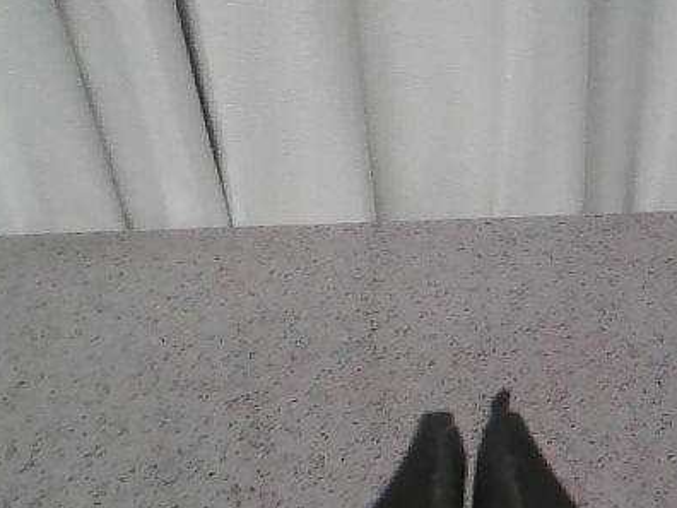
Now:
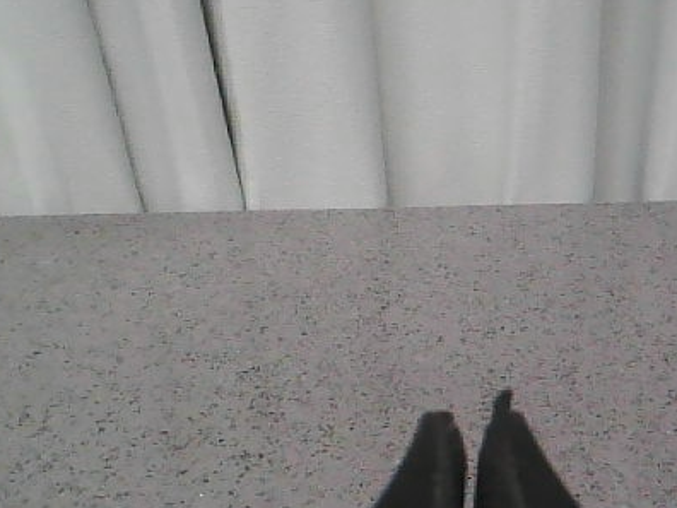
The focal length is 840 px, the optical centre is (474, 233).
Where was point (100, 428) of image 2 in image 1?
[88, 462]
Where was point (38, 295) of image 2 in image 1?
[22, 320]
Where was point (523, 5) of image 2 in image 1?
[513, 20]
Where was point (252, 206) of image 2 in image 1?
[238, 222]
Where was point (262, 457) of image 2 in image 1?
[253, 491]
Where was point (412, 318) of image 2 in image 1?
[403, 340]
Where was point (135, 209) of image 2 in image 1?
[119, 227]
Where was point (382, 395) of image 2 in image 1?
[373, 423]
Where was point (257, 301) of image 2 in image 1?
[246, 324]
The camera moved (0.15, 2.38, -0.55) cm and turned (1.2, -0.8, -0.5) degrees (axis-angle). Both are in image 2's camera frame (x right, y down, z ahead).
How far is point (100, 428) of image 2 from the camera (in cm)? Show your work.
Match in image 1: (88, 462)
Lens distortion: small
Without the rotation = (88, 462) rotated by (-1.2, 0.8, 0.5) degrees = (98, 476)
Disparity in y = 476 - 428 = 48 px
Pixels from centre = 476 - 233 = 243 px
Depth = (focal length * move down - pixels from centre * move ahead) / disparity = (840 * 2.38 - 243 * (-0.55)) / 48 = (1999.2 - (-133.65)) / 48 = 2132.85 / 48 = 44.4 cm
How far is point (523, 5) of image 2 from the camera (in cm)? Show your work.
Match in image 1: (513, 20)
Lens distortion: small
Without the rotation = (513, 20) rotated by (-1.2, 0.8, 0.5) degrees = (526, 39)
Disparity in y = 39 - 5 = 34 px
Pixels from centre = 39 - 233 = -194 px
Depth = (focal length * move down - pixels from centre * move ahead) / disparity = (840 * 2.38 - (-194) * (-0.55)) / 34 = (1999.2 - 106.7) / 34 = 1892.5 / 34 = 55.7 cm
